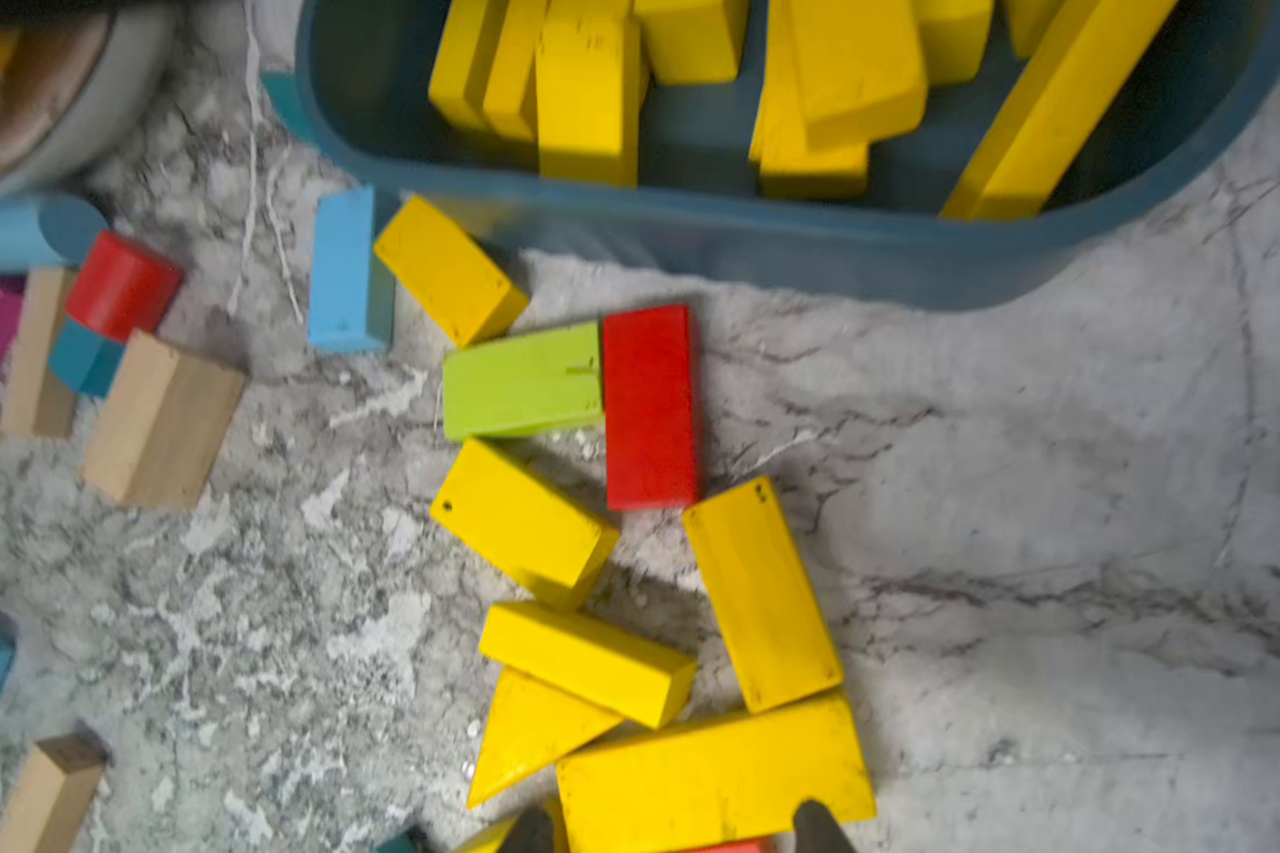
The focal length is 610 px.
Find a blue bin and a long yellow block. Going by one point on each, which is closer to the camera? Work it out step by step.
Blue bin: at (693, 224), depth ≈ 14.5 cm
Long yellow block: at (741, 542), depth ≈ 18.3 cm
Compare the depths: 14.5 < 18.3
Closer to the camera: blue bin
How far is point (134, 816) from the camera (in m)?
0.253
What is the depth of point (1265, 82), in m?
0.112
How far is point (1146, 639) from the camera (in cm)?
16.3
